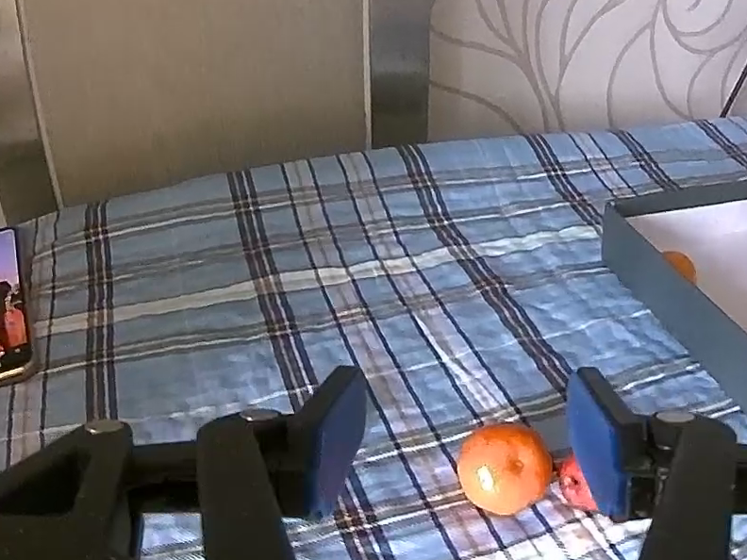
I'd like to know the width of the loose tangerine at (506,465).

Roughly 38 mm.

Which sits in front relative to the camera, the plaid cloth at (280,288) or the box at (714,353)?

The box.

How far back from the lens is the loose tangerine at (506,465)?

Roughly 271 mm.

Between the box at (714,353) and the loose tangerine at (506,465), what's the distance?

Roughly 140 mm.

